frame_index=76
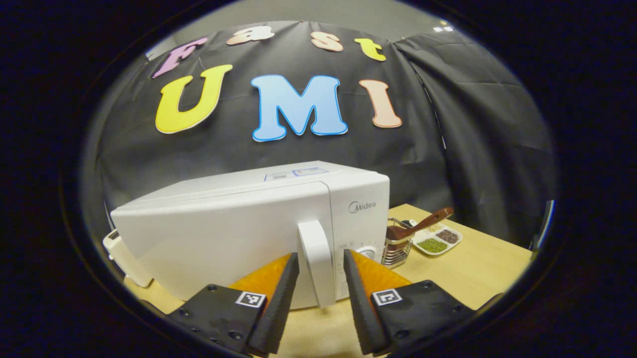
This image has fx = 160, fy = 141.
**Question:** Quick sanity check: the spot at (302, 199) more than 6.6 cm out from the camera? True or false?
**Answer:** true

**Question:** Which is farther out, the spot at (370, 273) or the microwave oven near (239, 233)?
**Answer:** the microwave oven near (239, 233)

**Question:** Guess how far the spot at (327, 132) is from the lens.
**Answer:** 56.1 cm

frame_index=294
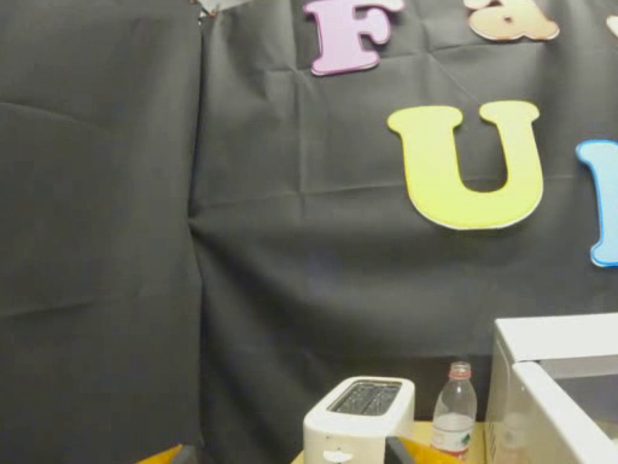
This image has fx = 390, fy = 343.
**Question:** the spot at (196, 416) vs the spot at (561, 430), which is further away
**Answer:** the spot at (196, 416)

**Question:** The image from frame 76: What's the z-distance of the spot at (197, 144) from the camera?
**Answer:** 42.0 cm

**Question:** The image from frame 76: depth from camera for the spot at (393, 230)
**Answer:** 30.6 cm

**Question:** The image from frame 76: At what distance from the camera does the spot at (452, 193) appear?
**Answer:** 72.9 cm

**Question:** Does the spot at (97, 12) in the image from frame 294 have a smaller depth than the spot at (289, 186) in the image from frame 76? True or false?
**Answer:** false

